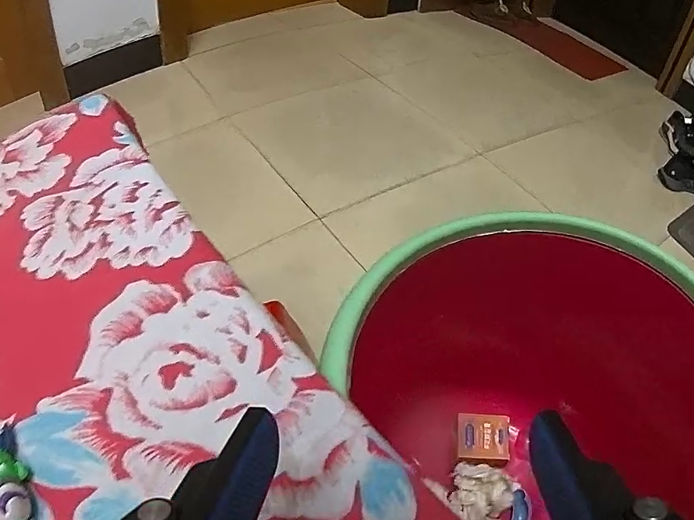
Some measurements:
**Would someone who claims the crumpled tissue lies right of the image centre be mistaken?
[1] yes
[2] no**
[2]

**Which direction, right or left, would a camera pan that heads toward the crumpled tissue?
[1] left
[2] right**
[2]

